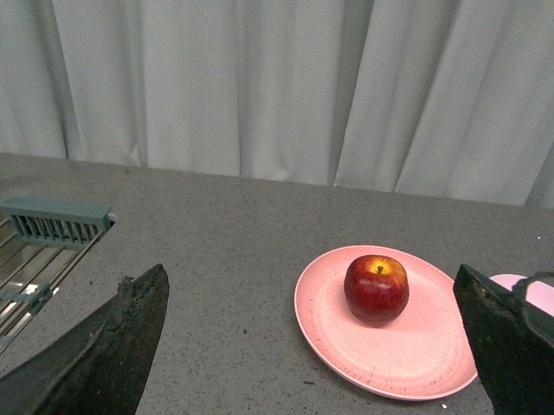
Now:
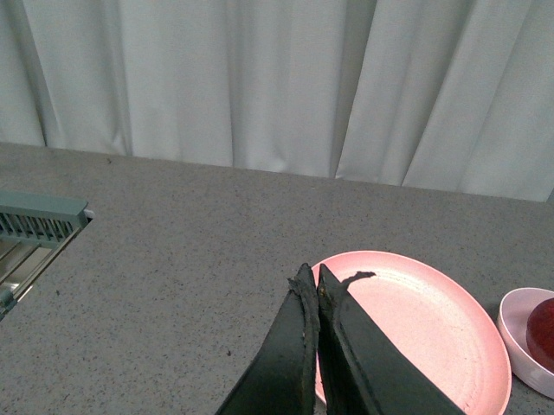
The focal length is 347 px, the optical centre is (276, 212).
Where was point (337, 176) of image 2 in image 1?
[335, 184]
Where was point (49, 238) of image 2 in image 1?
[74, 241]
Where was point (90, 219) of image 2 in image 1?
[113, 222]
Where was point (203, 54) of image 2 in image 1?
[215, 75]
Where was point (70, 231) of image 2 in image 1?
[94, 234]
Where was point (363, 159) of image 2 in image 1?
[358, 168]
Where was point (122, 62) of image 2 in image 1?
[142, 83]
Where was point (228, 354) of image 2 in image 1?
[244, 331]
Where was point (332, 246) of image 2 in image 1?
[332, 244]
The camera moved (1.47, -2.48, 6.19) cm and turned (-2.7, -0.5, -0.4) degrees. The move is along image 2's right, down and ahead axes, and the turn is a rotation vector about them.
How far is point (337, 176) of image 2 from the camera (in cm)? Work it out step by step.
In image 1: (335, 184)
Lens distortion: small
With the camera's turn undone = (335, 184) rotated by (2.7, 0.5, 0.4) degrees = (339, 168)
Parallax in y = 168 − 176 = -8 px, too small to triangulate
Depth ≈ 68.4 cm
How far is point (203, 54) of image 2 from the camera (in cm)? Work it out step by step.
In image 1: (215, 75)
Lens distortion: small
With the camera's turn undone = (215, 75) rotated by (2.7, 0.5, 0.4) degrees = (218, 56)
Parallax in x = 218 − 203 = 15 px
Pixels from centre = 218 − 276 = -58 px
Depth = (focal length × move right − pixels from centre × move ahead) ÷ parallax = (347 × 1.47 − (-58) × 6.19) ÷ 15 = (510.09 − (-359.02)) ÷ 15 = 869.11 ÷ 15 = 57.9 cm
